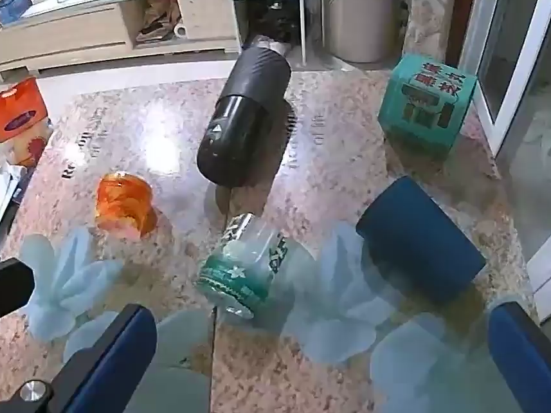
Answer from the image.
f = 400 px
Would taping a card over the right half of the image leave the teal box seen at (425,102) mostly uncovered?
no
If this picture were projected onto a screen, which side would the teal box seen at (425,102) be on for the audience in front: right or left?
right
